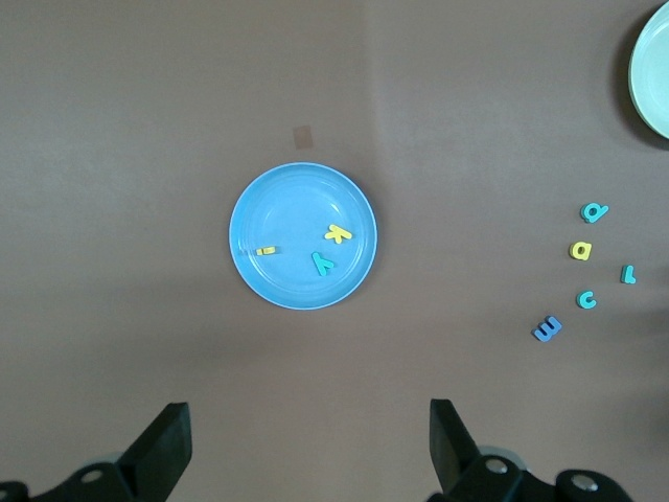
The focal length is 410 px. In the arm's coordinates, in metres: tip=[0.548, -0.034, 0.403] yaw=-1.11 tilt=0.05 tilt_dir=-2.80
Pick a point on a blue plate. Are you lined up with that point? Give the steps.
Blue plate: pixel (303, 236)
Going straight down, the gripper lands at: (332, 260)
Offset right in the image ≈ -0.039 m
Offset up in the image ≈ 0.033 m
Image right, in the arm's axes = (cos(yaw), sin(yaw)) = (cos(-1.11), sin(-1.11)) = (0.445, -0.896)
Image up, in the arm's axes = (-sin(yaw), cos(yaw)) = (0.896, 0.445)
Move = offset right × image right + offset up × image up = -0.039 × (0.445, -0.896) + 0.033 × (0.896, 0.445) = (0.012, 0.050) m
Target = tip + move = (0.548, -0.034) + (0.012, 0.050) = (0.560, 0.016) m
Distance to move = √(0.012² + 0.050²) = 0.051 m
Lined up (within 0.02 m)? 0.051 ≥ 0.02, so no
